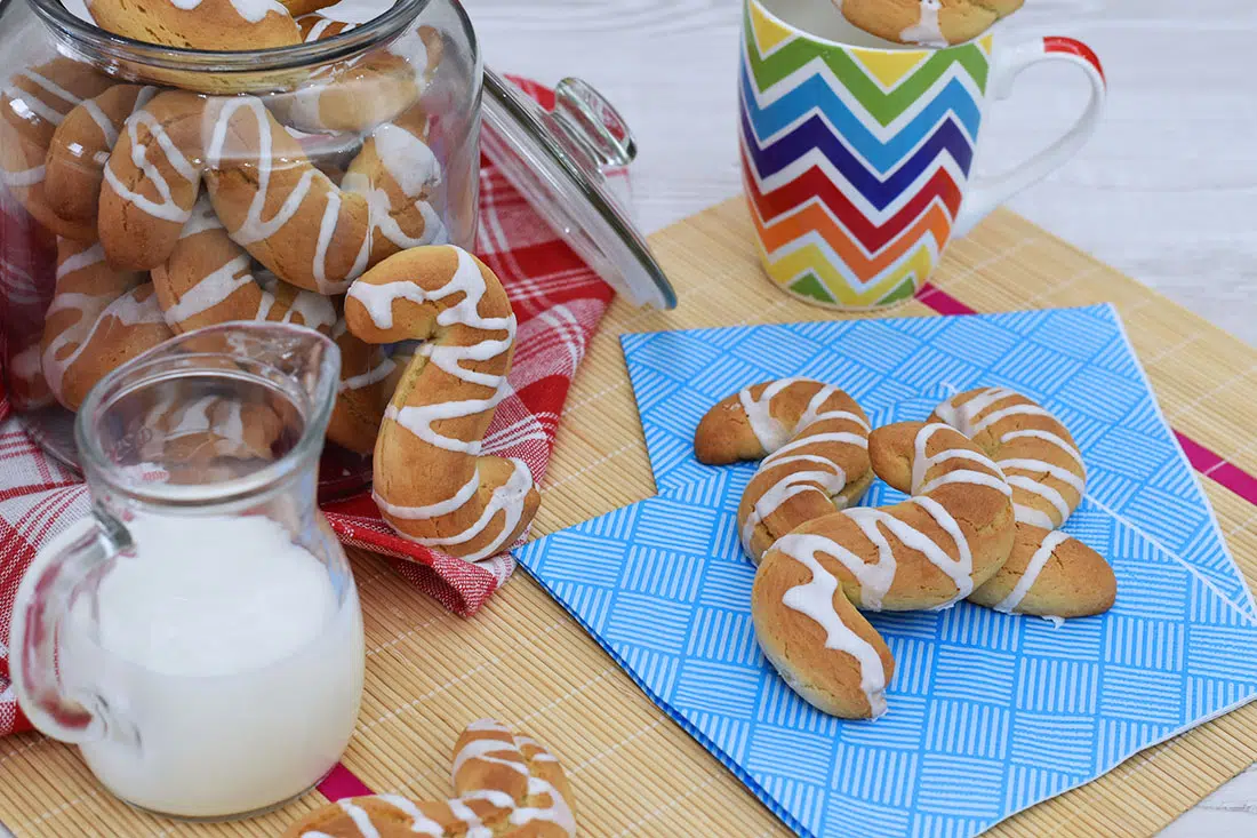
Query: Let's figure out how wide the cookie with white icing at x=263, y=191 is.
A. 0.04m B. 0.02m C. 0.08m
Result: A.
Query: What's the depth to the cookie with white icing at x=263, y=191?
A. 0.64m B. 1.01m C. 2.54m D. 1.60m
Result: A.
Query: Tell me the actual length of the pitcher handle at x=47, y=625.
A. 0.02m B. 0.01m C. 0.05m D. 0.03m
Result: C.
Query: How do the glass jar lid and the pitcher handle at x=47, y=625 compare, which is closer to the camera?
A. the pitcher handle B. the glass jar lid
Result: A.
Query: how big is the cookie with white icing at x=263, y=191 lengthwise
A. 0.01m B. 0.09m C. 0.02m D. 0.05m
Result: B.
